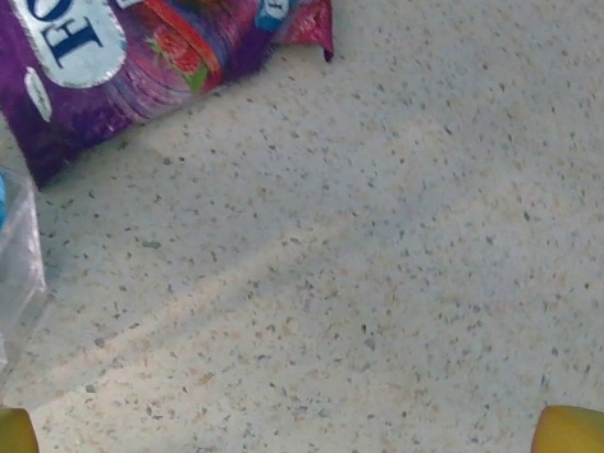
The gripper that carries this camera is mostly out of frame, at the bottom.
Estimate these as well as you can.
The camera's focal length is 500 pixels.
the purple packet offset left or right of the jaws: 2.9 in to the left
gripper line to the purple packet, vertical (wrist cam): 2.4 in up
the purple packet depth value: 7.7 in
